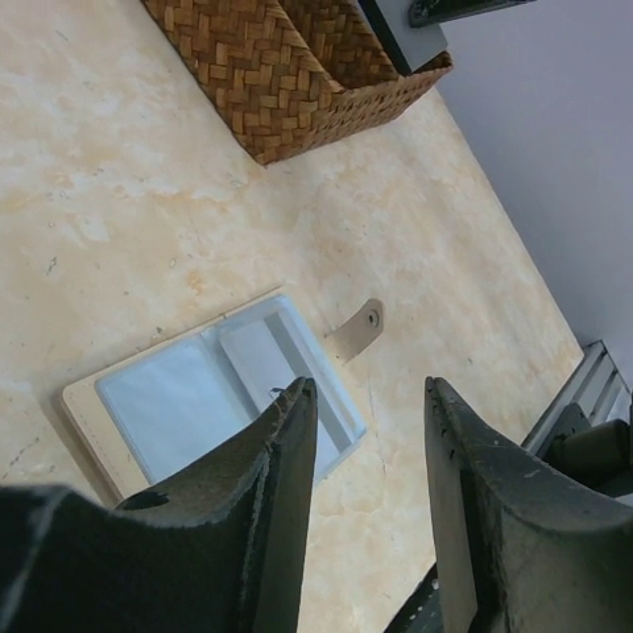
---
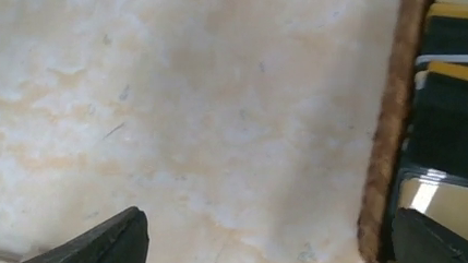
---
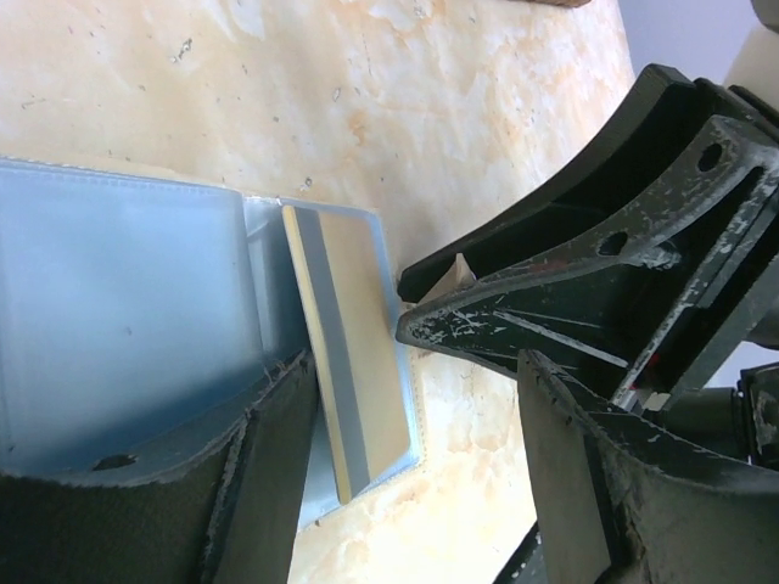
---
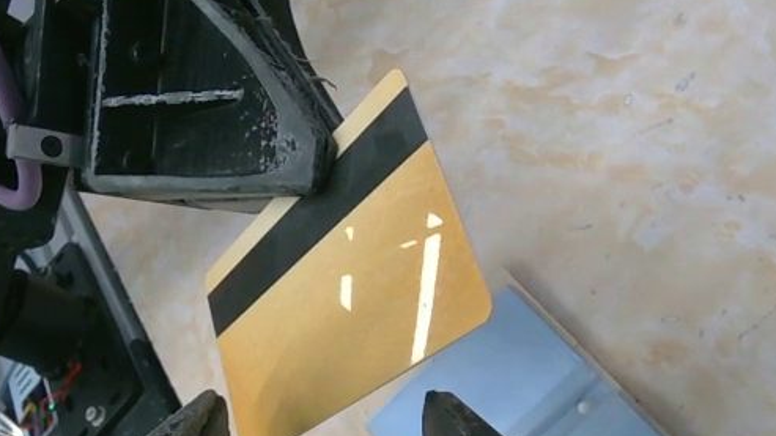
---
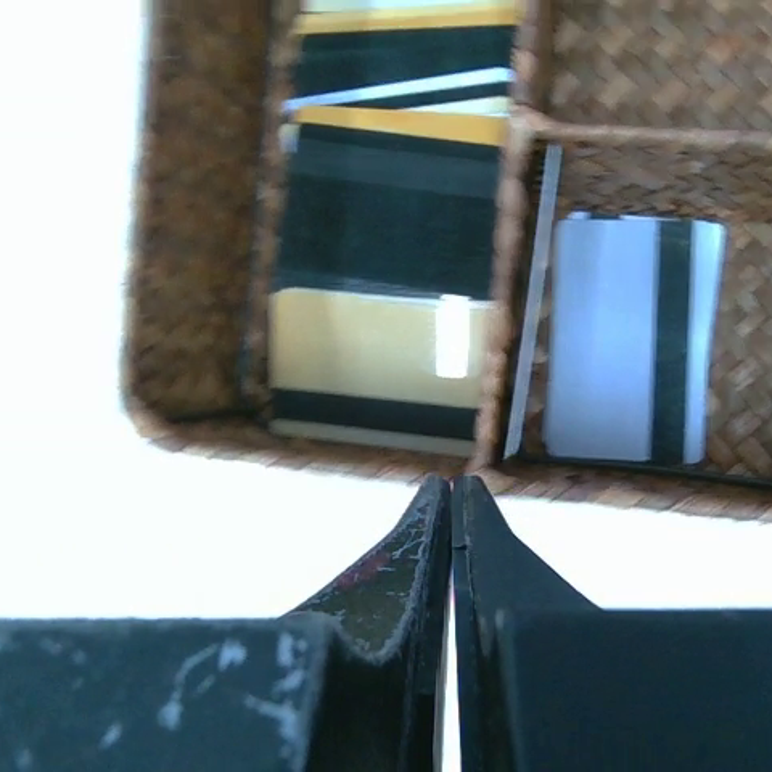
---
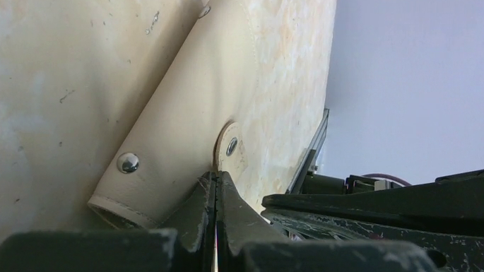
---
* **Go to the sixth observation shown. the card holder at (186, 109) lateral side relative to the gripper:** left
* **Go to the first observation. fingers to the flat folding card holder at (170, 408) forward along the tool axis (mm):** 48
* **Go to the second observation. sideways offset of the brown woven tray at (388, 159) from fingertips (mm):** right: 50
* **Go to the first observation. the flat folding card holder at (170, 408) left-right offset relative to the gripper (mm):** left: 87
